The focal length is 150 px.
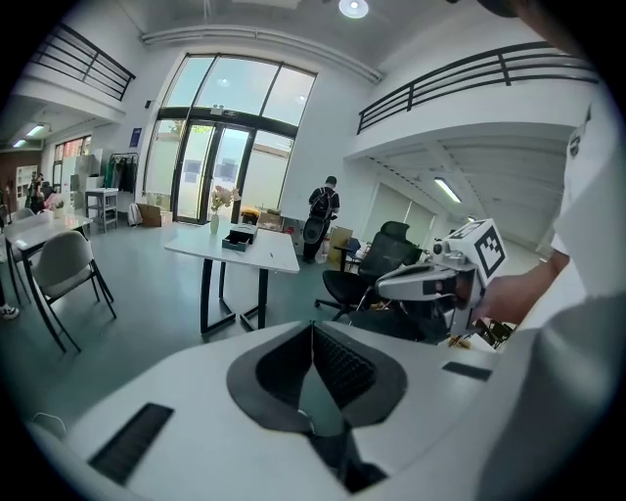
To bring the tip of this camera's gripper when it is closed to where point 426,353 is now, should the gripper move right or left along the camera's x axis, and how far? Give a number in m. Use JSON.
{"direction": "right", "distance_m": 0.045}

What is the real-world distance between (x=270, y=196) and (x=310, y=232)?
5.209 feet

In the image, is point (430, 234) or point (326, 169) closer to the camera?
point (326, 169)

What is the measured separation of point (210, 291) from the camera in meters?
1.358

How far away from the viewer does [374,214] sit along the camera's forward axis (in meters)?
4.067

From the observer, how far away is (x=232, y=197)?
0.832m

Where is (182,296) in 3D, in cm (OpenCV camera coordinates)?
(-128.8, 47.5, 114.5)

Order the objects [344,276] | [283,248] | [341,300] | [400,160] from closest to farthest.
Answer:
1. [283,248]
2. [341,300]
3. [344,276]
4. [400,160]

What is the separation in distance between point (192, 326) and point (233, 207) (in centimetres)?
292.5

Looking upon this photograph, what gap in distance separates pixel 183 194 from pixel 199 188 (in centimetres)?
44.0

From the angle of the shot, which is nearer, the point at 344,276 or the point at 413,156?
the point at 344,276

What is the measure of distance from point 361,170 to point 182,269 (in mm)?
4178

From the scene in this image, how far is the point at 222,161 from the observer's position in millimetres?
2785

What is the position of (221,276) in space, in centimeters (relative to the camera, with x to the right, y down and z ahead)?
(-82.6, 24.8, 120.8)

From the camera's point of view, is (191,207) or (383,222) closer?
(191,207)

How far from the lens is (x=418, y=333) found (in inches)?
34.27

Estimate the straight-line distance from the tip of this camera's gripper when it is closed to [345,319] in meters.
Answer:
1.596

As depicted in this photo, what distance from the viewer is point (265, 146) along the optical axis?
115.53 inches

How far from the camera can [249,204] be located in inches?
130.09

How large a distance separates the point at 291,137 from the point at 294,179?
104.7 cm

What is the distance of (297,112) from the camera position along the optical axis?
2764 mm

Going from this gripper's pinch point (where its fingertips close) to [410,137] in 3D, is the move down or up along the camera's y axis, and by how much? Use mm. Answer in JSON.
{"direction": "up", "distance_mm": 1564}

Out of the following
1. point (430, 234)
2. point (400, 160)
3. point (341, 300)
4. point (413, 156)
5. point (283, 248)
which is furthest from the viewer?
point (430, 234)

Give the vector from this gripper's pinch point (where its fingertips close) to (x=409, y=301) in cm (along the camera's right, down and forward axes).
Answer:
(13.5, 2.5, 7.9)

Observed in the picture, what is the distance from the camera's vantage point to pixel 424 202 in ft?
14.215

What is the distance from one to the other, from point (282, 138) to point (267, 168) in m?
0.818

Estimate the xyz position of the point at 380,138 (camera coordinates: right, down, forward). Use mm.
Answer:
(1145, -1884, 2032)
